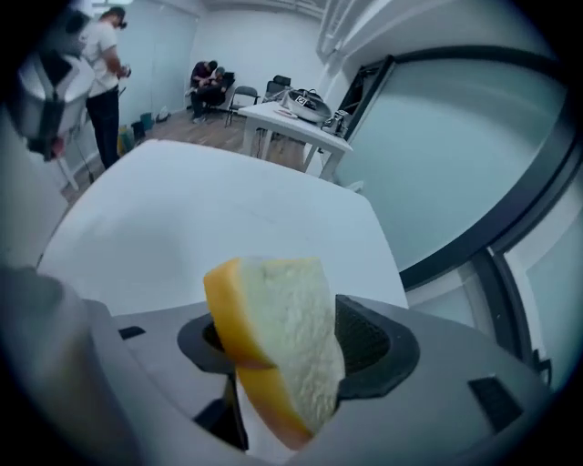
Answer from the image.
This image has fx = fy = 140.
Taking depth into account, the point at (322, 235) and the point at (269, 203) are 9.8 cm apart.
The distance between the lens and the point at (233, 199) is 19.4 cm.
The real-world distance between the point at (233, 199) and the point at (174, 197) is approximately 8.9 cm.
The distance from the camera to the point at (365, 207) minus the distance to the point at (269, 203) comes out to 9.9 cm.
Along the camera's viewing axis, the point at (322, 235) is 20.9 cm out.
